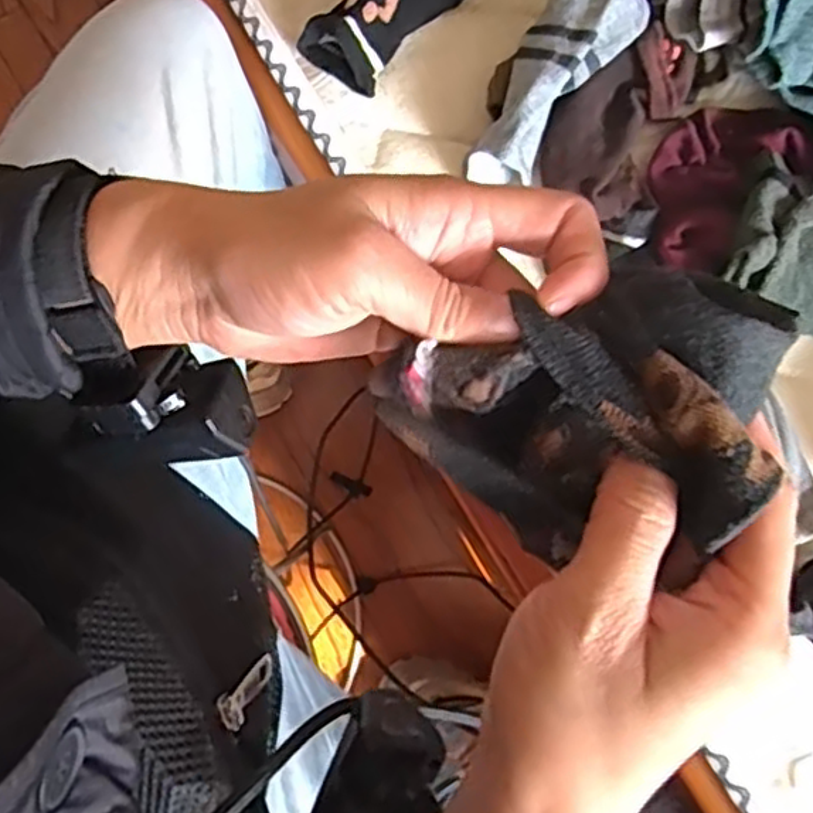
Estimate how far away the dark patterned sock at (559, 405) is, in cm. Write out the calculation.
Edges: (371, 380), (774, 380)
Real span ≈ 11.2 cm
Apparent span = 774 - 371 = 403 px
Focal length ≈ 830 px
Distance = focal length × real span / apparent span = 830 × 11.2 / 403 = 23.1 cm
